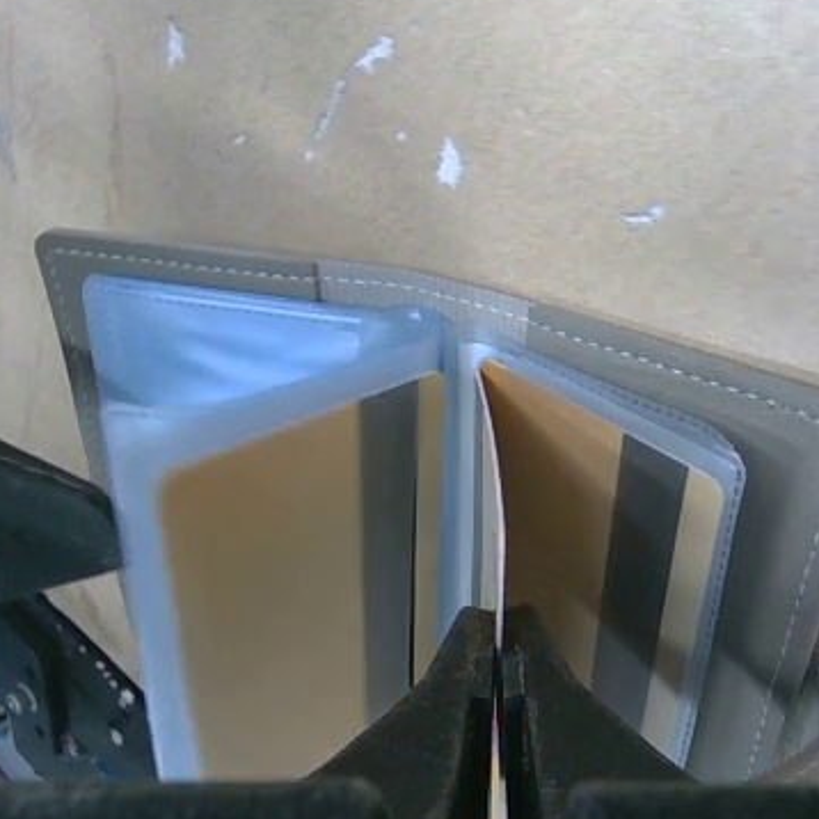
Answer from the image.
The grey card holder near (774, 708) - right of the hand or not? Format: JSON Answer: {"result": true}
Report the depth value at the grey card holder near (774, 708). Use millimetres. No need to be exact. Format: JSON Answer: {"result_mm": 148}
